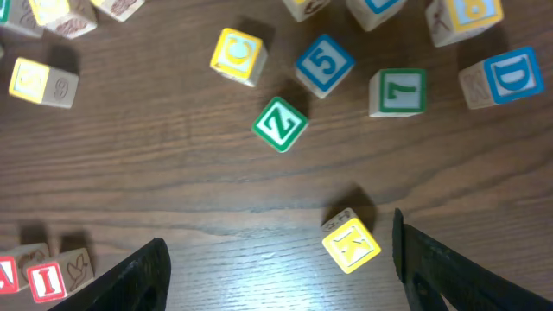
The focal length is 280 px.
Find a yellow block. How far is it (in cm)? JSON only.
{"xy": [350, 244], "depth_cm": 19.5}
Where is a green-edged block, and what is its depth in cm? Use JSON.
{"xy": [279, 126], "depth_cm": 19.7}
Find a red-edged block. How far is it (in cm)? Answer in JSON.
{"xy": [45, 273], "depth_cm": 22.3}
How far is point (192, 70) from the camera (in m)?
0.234
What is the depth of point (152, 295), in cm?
8.3
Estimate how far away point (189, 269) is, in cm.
24.1
